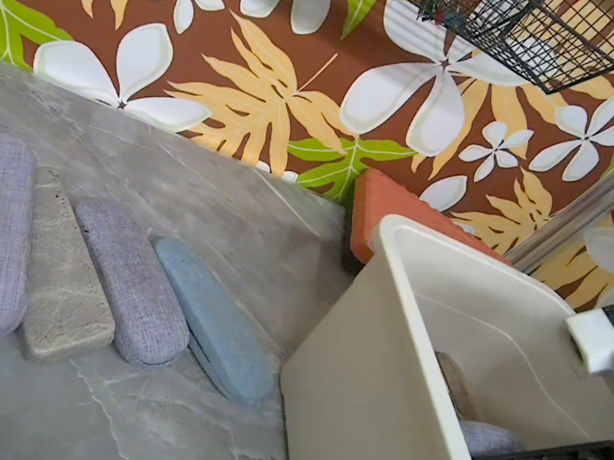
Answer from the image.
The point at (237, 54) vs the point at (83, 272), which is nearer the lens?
The point at (83, 272) is closest.
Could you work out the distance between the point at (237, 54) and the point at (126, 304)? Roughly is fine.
Estimated: 36 centimeters.
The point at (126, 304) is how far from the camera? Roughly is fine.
It's roughly 37 centimeters from the lens.
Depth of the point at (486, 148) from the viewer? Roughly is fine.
It's about 80 centimeters away.
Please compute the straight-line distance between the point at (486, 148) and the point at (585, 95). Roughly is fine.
They're about 13 centimeters apart.
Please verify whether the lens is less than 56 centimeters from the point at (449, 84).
no
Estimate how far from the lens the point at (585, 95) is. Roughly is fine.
About 77 centimeters from the camera.
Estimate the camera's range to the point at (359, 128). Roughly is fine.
Roughly 73 centimeters from the viewpoint.
